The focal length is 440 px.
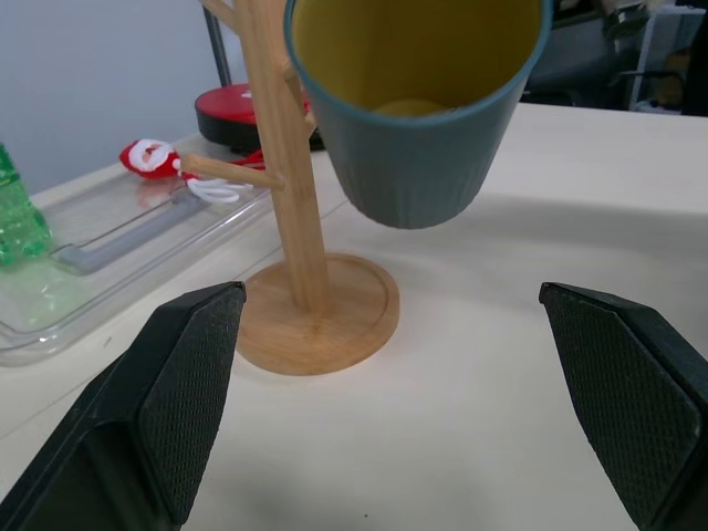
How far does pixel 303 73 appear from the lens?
136mm

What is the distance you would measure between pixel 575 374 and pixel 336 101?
3.87 inches

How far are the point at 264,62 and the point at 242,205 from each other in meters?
0.256

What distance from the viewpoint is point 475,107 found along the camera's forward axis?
129mm

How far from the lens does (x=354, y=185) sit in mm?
180

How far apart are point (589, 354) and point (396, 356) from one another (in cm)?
21.1

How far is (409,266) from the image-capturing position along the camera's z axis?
370 millimetres

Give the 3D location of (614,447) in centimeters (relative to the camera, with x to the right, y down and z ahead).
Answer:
(4.5, 3.1, 7.4)

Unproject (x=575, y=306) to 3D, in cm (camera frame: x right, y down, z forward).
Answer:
(4.4, 0.8, 8.6)

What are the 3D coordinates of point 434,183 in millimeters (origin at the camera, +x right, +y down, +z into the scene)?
(30, -31, 162)

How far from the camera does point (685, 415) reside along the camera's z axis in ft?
0.206

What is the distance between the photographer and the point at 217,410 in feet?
0.266

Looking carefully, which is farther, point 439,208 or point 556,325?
point 439,208

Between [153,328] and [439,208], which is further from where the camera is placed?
[439,208]

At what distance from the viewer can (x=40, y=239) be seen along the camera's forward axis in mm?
422

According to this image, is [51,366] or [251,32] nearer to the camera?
[251,32]

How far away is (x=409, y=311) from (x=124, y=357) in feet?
0.885

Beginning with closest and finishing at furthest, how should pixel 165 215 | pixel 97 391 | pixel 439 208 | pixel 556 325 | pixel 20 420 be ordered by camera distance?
pixel 97 391 < pixel 556 325 < pixel 439 208 < pixel 20 420 < pixel 165 215

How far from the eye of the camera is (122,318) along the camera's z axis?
1.132 ft

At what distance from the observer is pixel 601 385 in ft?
0.255

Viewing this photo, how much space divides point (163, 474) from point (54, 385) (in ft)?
0.967

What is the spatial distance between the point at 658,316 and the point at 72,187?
0.642 metres

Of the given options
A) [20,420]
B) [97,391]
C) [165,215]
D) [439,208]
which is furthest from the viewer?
[165,215]
